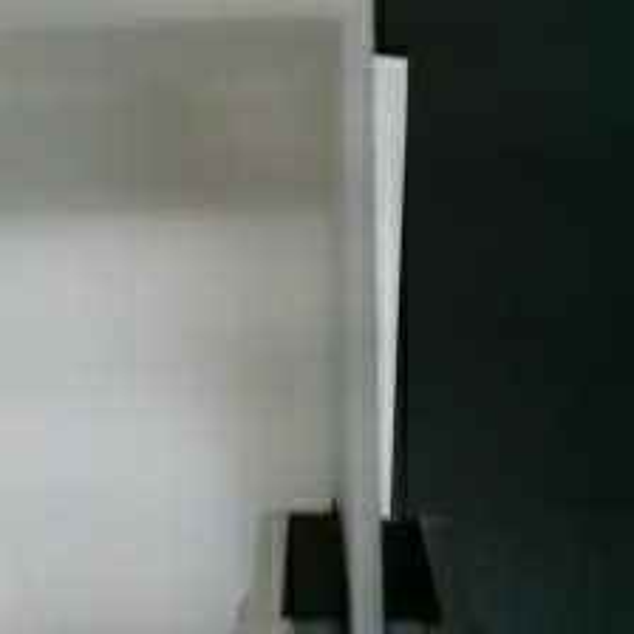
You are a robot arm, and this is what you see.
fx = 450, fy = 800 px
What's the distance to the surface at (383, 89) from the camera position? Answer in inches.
About 5 inches.
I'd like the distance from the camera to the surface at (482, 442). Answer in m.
That's 0.19 metres.
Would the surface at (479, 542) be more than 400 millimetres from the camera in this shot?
Nope
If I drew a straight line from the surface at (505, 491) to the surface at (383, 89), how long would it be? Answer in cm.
12 centimetres or so.
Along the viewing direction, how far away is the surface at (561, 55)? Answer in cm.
The surface at (561, 55) sits about 18 centimetres away.
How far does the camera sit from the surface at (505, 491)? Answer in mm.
Approximately 196 millimetres.
